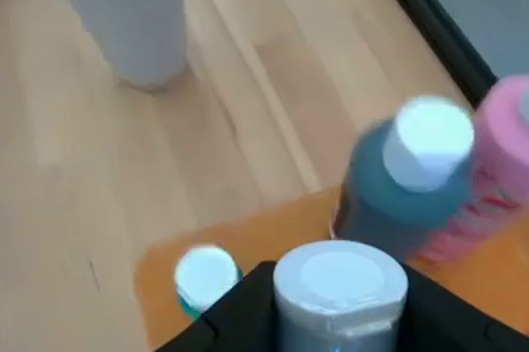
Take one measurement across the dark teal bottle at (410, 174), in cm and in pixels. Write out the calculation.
True size ≈ 4.8 cm
Opposite edges: (353, 155), (470, 196)
Size in pixels = √((470 − 353)² + (196 − 155)²) = 124 px
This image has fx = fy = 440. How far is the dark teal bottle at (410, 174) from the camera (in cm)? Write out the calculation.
Depth = focal length × true size / size in pixels = 440 × 4.8 / 124 = 17.0 cm
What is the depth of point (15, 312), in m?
0.28
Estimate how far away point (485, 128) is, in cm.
19.0
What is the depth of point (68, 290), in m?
0.28
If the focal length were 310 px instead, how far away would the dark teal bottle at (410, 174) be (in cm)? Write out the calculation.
Depth = focal length × true size / size in pixels = 310 × 4.8 / 124 = 12.0 cm
